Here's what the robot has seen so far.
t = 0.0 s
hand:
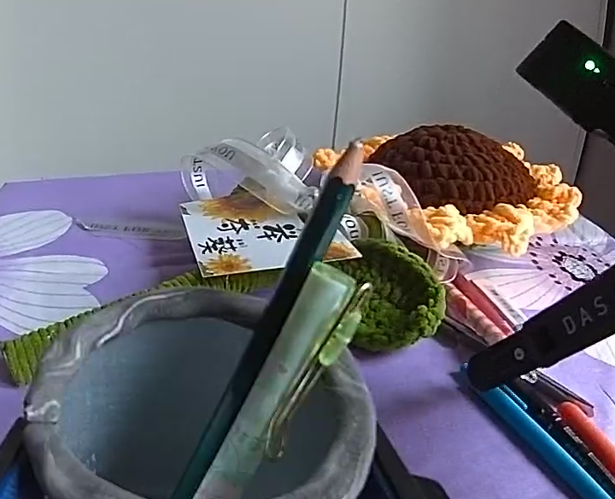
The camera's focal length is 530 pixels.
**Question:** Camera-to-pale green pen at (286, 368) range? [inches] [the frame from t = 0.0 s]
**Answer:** Around 4.2 in.

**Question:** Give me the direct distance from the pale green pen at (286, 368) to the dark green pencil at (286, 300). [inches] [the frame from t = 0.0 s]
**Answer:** 0.6 in

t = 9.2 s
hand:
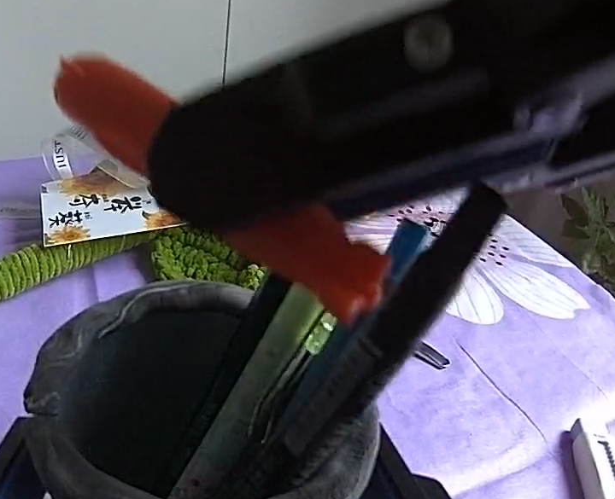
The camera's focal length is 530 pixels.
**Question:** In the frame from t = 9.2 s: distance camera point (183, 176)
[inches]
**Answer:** 2.5 in, roughly.

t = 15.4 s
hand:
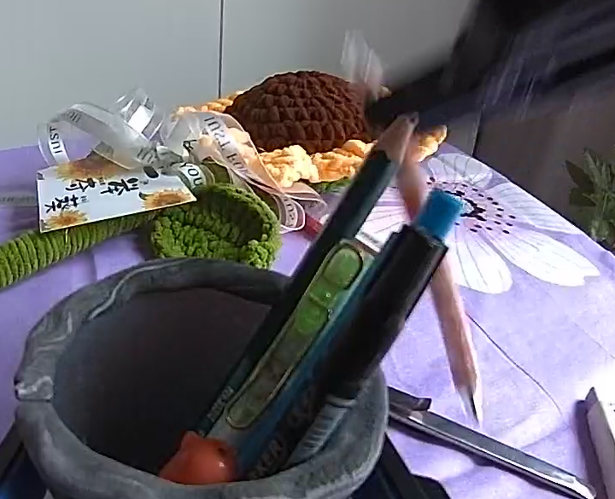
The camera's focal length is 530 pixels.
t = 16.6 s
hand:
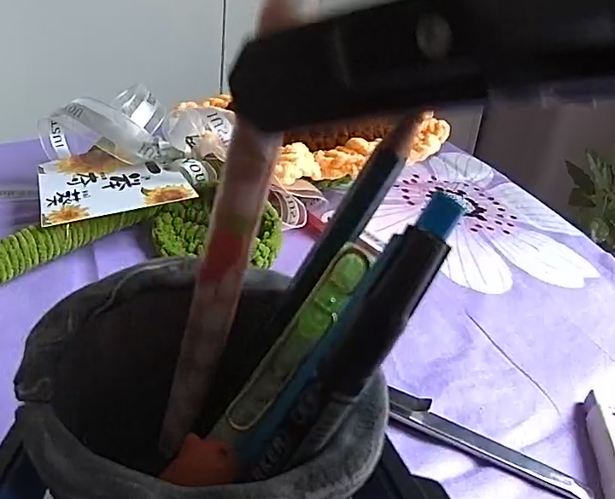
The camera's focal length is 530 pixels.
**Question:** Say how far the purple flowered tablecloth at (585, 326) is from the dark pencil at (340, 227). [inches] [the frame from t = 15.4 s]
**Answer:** They're about 10.9 in apart.

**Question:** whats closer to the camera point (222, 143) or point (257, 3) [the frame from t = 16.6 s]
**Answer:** point (222, 143)

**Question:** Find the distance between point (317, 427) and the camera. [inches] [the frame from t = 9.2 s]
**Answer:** Roughly 3.4 in.

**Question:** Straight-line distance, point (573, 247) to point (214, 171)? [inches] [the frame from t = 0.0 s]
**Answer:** Close to 13.3 in.

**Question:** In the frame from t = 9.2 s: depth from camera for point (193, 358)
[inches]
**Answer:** I'd estimate 4.9 in.

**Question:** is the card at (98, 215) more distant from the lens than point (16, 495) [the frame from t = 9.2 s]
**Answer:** Yep

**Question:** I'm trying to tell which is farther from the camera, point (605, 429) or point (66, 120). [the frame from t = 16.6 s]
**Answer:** Probably point (66, 120).

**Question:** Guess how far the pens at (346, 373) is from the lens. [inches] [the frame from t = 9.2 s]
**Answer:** It's about 3.2 in away.

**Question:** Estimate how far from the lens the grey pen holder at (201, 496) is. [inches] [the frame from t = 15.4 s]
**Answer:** It's roughly 2.8 in from the lens.

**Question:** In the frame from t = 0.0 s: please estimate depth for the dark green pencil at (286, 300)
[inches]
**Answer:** The depth is 4.3 in.

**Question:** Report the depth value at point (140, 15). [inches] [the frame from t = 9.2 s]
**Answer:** Estimated at 24.3 in.

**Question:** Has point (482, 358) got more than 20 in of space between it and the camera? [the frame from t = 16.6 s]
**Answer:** Nope

